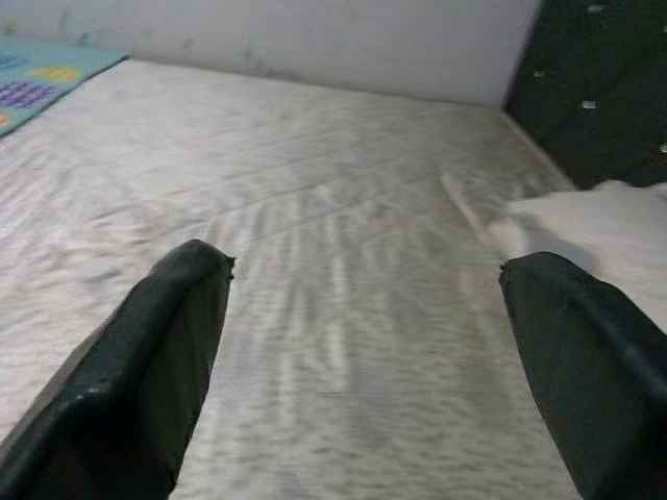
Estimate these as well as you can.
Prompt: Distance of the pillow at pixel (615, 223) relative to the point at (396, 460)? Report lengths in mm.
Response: 420 millimeters

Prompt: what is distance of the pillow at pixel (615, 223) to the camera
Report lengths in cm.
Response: 55.8 centimeters

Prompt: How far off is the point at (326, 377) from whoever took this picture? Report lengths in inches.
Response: 18.8 inches

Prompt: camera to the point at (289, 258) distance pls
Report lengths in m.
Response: 0.629 meters

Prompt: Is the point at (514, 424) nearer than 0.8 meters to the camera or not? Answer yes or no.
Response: Yes

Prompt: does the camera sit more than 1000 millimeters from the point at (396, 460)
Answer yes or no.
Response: No

